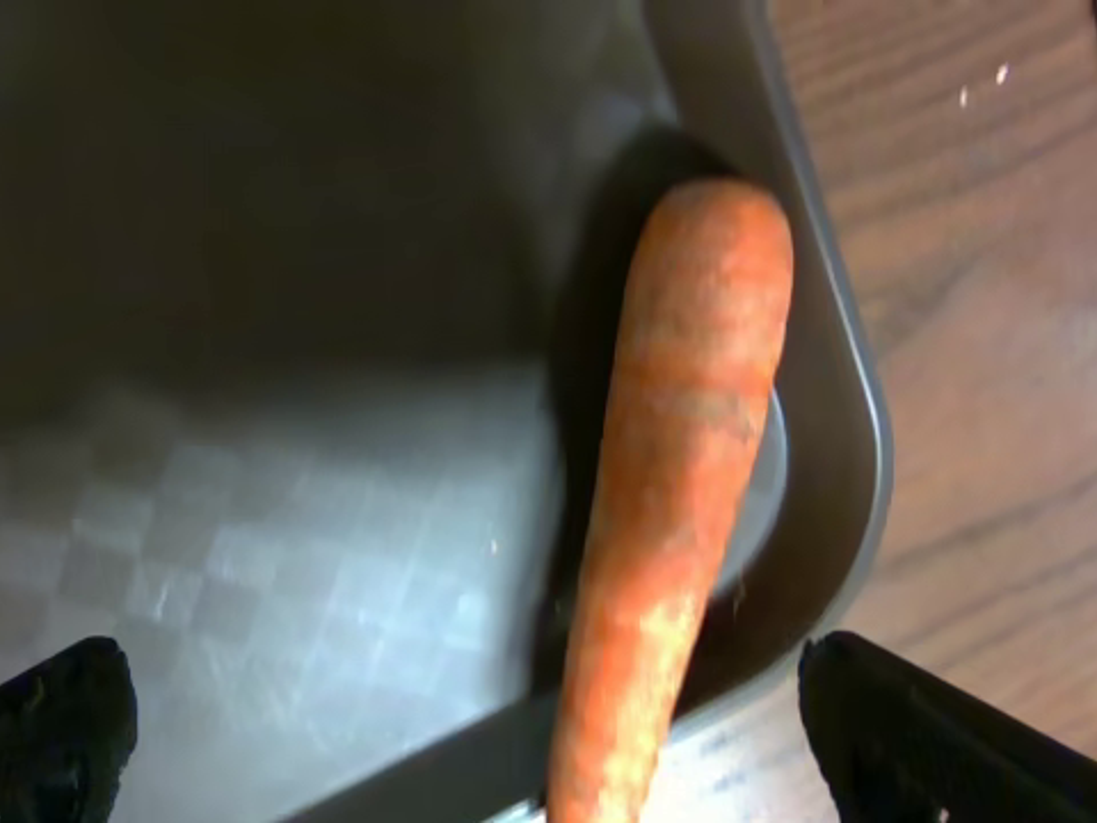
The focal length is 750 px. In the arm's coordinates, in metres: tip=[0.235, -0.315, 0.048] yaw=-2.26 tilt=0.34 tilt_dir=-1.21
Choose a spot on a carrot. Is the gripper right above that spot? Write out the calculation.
Carrot: at (709, 289)
Spot straight below the gripper: (412, 540)
Gap right in the picture ≈ 0.045 m
Gap up in the picture ≈ 0.049 m
Picture right, in the arm's axes = (cos(yaw), sin(yaw)) = (cos(-2.26), sin(-2.26)) = (-0.636, -0.772)
Picture up, in the arm's axes = (-sin(yaw), cos(yaw)) = (0.772, -0.636)
Move = gap right · picture right + gap up · picture up = 0.045 · (-0.636, -0.772) + 0.049 · (0.772, -0.636) = (0.009, -0.066) m
Target = tip + move = (0.235, -0.315) + (0.009, -0.066) = (0.244, -0.381) m
Distance to move = √(0.009² + (-0.066)²) = 0.067 m
Lined up (within 0.02 m)? 0.067 ≥ 0.02, so no
